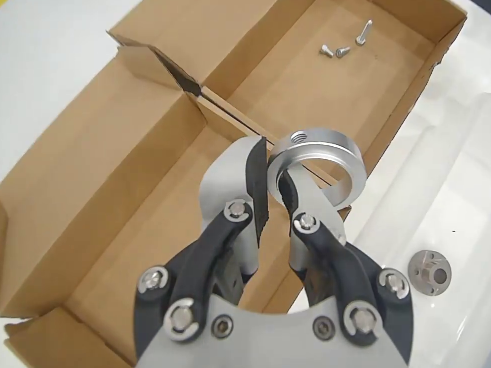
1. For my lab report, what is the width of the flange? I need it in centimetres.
4.9 cm
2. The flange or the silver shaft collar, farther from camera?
The flange
